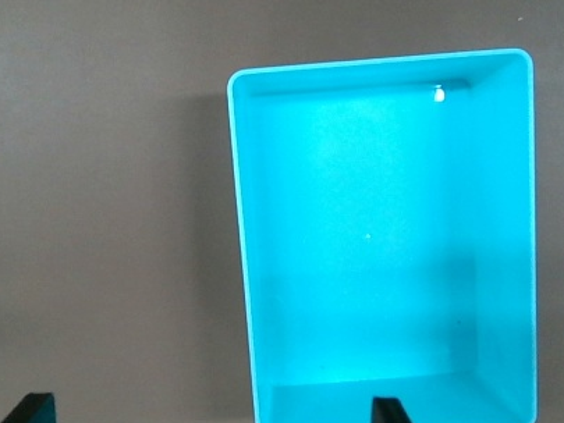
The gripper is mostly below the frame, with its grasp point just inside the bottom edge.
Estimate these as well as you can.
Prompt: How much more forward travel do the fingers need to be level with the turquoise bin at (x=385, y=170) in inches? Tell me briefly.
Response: Approximately 14.5 inches.

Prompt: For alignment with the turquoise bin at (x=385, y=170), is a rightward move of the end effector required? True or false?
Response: true

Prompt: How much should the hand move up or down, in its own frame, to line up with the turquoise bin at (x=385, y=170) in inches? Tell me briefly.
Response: A correction of 2.3 inches up.

